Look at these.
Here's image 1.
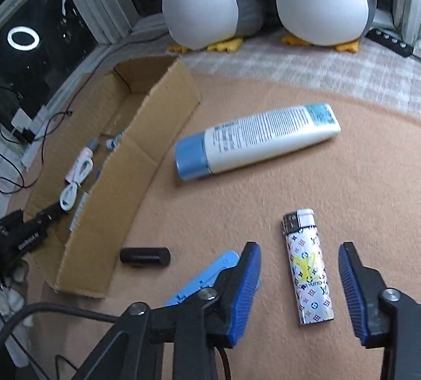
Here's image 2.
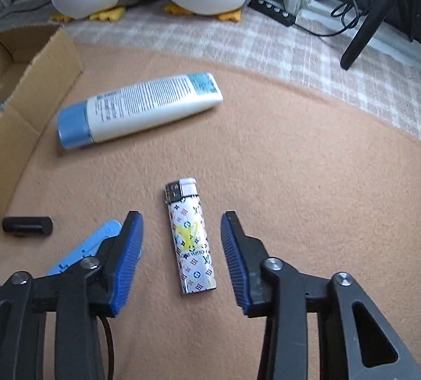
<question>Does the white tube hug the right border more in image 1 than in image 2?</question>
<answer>Yes.</answer>
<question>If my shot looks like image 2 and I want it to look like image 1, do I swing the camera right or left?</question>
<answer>Left.</answer>
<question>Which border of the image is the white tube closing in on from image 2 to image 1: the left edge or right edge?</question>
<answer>Right edge.</answer>
